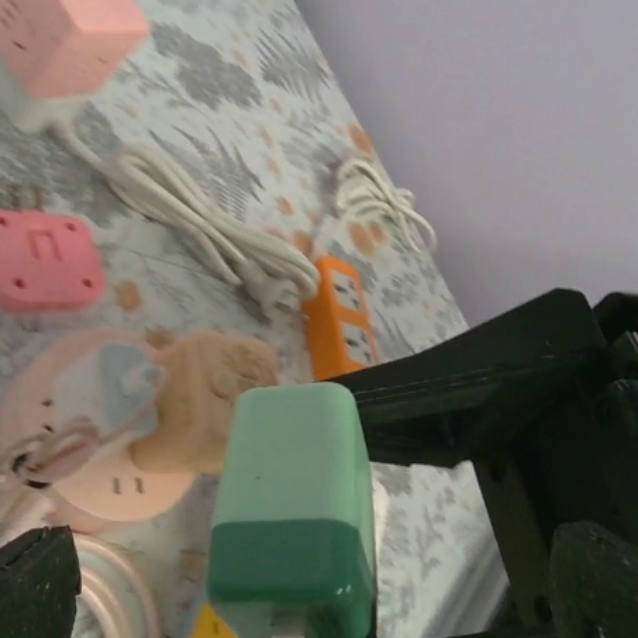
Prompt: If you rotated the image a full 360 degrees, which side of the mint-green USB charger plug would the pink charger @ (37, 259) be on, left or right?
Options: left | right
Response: left

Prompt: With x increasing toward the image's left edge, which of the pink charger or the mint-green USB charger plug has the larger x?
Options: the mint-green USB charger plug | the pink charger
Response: the pink charger

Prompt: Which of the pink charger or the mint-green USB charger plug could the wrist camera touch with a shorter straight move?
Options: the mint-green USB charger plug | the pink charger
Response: the mint-green USB charger plug

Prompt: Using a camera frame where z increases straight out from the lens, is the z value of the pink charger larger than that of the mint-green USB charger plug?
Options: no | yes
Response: yes

